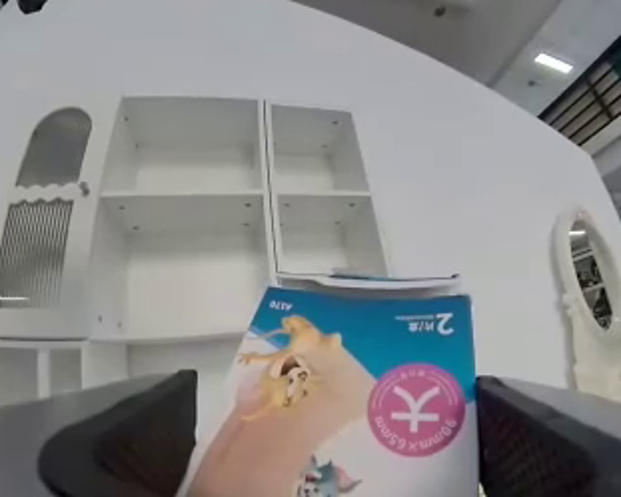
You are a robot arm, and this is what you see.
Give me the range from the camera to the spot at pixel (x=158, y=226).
82.6 cm
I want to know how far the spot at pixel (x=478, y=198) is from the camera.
118.3 cm
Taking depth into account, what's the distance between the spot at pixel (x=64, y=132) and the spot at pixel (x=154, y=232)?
37.4 cm
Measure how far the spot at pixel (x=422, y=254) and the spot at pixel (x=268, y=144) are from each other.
64.1 cm
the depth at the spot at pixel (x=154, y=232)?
85.6 cm
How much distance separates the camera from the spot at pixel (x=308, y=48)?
132.4 cm
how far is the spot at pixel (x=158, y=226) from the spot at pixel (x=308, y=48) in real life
112.7 cm
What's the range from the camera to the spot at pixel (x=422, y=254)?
102.7 cm
